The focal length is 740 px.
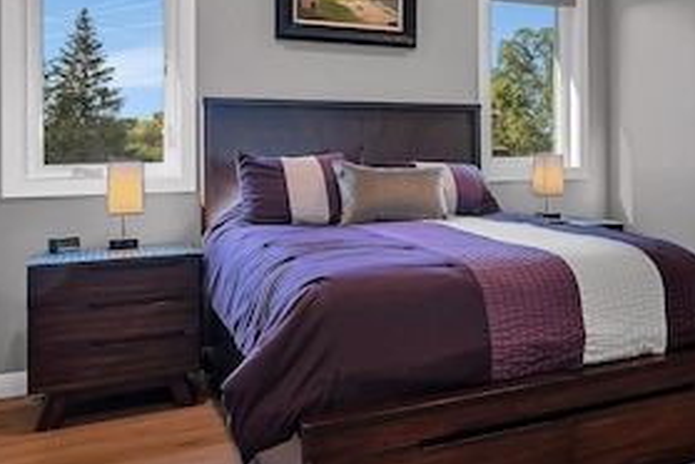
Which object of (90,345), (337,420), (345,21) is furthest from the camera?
(345,21)

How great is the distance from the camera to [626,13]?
4.46 metres

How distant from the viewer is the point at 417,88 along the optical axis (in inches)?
171

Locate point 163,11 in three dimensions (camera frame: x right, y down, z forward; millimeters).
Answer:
(-919, -1148, 3990)

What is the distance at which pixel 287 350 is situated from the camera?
2.05 m

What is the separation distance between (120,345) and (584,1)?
11.0 ft

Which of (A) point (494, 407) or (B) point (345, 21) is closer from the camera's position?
(A) point (494, 407)

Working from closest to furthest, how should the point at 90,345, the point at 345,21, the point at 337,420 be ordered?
the point at 337,420 < the point at 90,345 < the point at 345,21

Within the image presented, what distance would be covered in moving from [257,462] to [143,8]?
2406mm

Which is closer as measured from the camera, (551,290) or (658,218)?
(551,290)

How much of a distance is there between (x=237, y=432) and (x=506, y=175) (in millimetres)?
2926

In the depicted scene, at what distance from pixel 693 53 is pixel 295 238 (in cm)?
253

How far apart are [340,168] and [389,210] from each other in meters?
0.35

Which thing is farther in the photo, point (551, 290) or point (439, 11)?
point (439, 11)

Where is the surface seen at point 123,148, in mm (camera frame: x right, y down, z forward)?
(-1083, -440, 4018)

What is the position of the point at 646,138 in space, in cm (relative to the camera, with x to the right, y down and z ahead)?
(187, -58, 437)

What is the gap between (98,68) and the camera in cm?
395

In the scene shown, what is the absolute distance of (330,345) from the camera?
201 centimetres

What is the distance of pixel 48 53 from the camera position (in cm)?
389

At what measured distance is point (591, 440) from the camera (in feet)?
7.26

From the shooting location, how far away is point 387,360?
2040mm

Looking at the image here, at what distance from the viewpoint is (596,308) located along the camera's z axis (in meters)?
2.23

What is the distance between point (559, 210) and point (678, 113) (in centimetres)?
102
